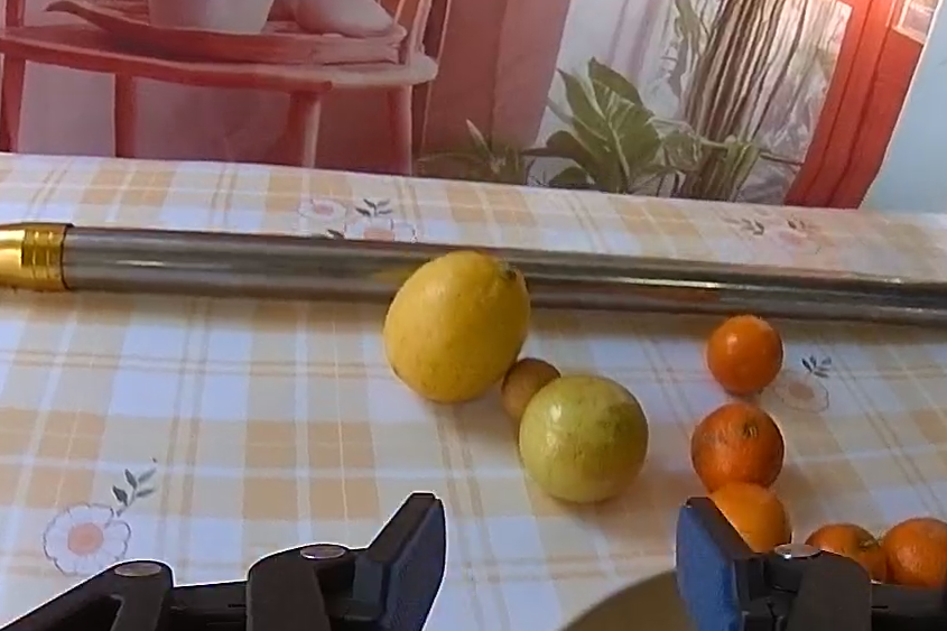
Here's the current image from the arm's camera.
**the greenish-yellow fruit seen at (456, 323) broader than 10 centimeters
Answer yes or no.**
no

